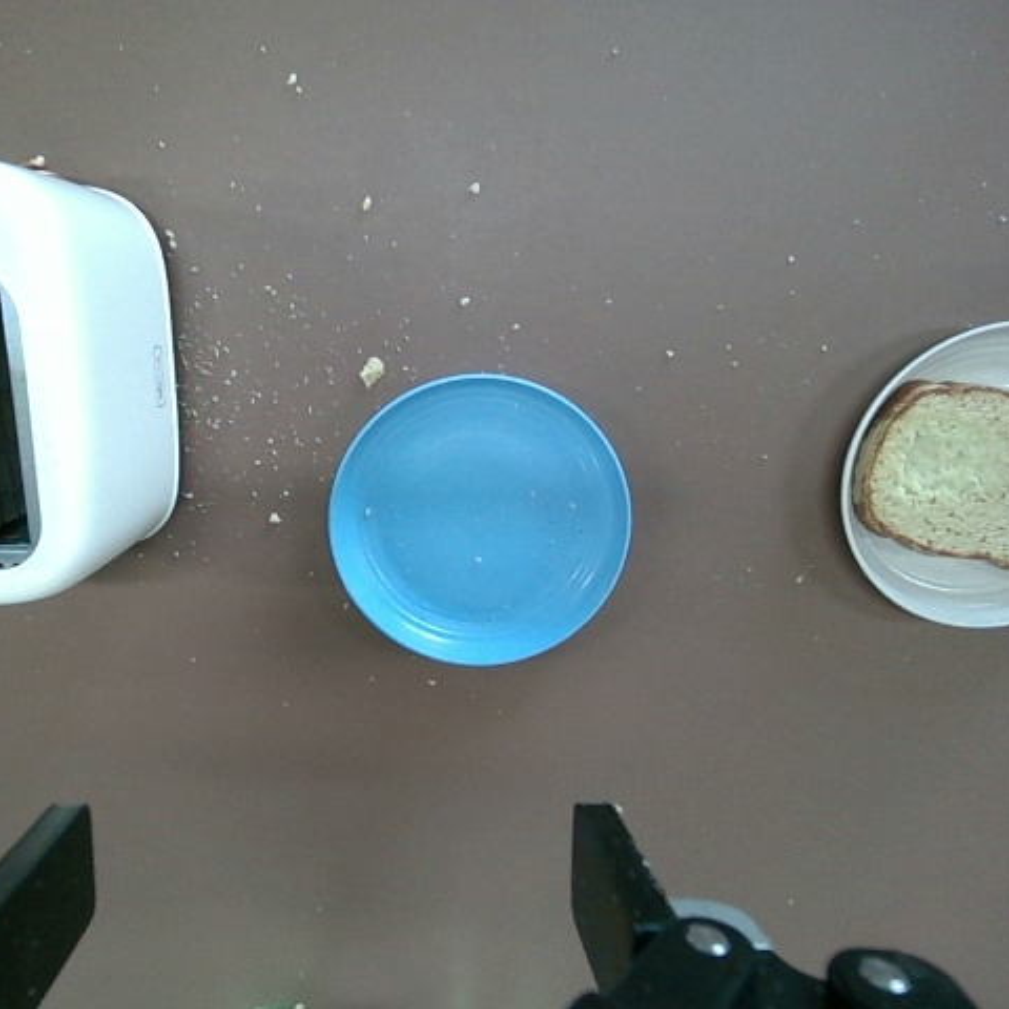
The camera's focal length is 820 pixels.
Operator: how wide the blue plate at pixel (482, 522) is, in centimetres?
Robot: 19.9 centimetres
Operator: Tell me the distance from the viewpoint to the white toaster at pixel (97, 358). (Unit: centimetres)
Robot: 41.8 centimetres
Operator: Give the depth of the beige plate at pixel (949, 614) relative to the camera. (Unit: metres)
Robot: 0.545 metres
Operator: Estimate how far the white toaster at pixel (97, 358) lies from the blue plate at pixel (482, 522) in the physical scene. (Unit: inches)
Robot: 10.5 inches
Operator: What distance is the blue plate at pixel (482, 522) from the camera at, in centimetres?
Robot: 55.5 centimetres
